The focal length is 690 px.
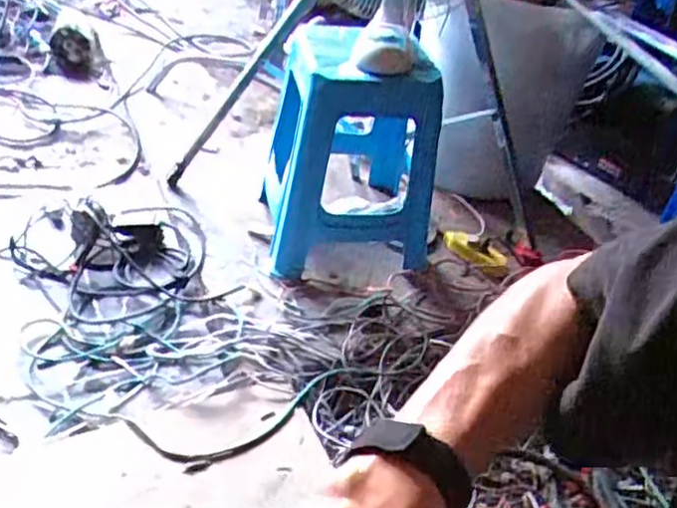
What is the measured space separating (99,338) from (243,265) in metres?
0.353

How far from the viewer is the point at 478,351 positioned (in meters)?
0.399

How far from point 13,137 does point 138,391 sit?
3.934 ft

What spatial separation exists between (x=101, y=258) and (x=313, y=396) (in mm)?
618

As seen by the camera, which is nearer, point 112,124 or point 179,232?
point 179,232

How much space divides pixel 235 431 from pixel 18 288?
2.075 ft

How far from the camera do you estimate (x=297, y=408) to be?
1295 millimetres

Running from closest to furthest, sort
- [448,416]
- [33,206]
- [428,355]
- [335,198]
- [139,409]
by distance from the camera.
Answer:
[448,416] → [139,409] → [428,355] → [33,206] → [335,198]

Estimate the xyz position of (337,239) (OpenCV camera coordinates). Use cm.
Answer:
(-0.4, -3.3, 160.1)

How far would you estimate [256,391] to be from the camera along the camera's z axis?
130.9 centimetres

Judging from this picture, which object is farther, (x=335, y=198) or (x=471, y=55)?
(x=335, y=198)

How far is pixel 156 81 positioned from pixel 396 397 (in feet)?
4.984

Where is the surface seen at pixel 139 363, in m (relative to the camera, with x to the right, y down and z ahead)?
(-0.389, 0.214, 1.354)

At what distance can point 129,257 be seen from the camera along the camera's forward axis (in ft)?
5.185

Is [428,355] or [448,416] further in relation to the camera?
[428,355]

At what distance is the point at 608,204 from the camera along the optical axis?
7.075ft

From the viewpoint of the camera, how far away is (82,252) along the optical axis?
161.4 cm

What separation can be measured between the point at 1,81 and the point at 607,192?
1978 mm

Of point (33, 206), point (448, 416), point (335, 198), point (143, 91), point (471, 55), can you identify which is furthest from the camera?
point (143, 91)

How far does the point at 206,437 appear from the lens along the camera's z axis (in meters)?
1.220

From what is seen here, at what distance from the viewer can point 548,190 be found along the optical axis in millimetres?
2067

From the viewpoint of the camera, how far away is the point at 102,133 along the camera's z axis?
81.79 inches

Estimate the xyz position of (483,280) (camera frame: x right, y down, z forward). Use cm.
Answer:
(34.0, 6.2, 163.1)
